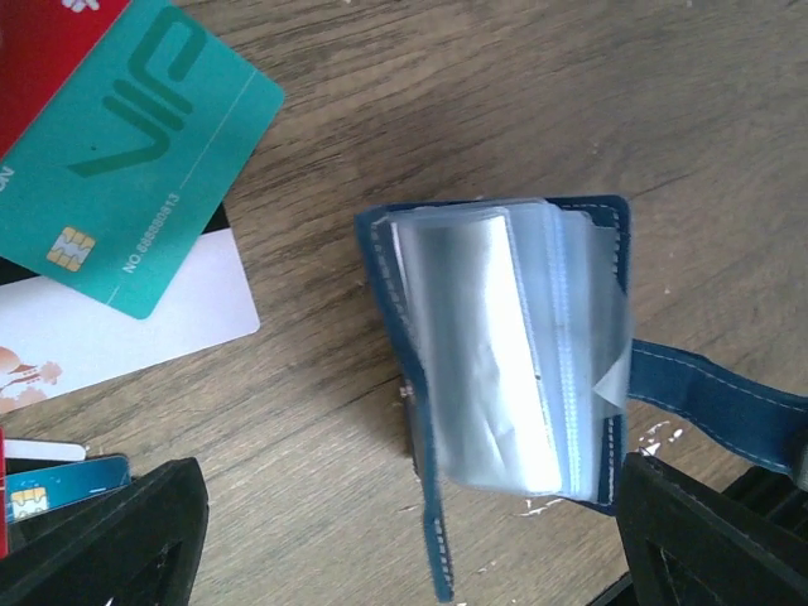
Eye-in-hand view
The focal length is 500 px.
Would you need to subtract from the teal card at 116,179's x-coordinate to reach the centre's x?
No
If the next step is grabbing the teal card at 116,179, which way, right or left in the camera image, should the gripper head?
Left
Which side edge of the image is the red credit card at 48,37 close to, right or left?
Left
